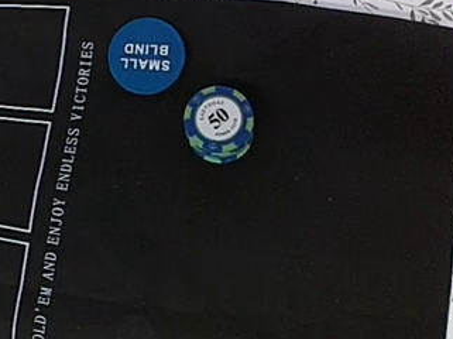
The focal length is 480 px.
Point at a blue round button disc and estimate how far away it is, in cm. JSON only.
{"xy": [146, 57], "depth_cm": 29.3}
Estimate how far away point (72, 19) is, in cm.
30.1
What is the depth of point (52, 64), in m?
0.30
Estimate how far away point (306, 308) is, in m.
0.26
